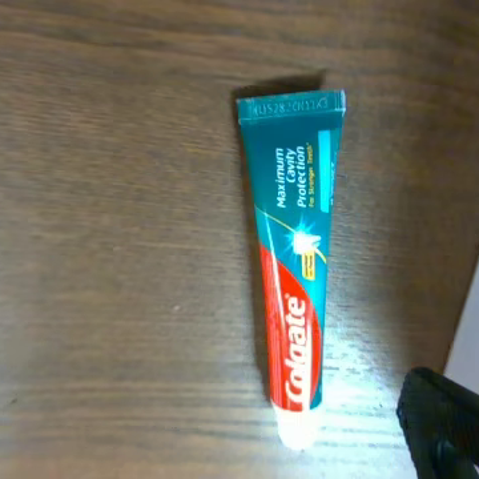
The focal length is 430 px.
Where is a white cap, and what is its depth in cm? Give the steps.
Position in the image: (300, 425)
Opposite edges: (278, 427), (319, 429)
Size in the image = √((319 - 278)² + (429 - 427)²) = 41 px
True size ≈ 1.8 cm
Depth = focal length × true size / size in the image = 430 × 1.8 / 41 = 18.9 cm
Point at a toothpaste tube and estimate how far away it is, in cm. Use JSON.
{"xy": [292, 124], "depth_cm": 14.2}
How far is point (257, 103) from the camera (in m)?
0.142
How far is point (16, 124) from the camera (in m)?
0.144
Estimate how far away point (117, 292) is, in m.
0.172
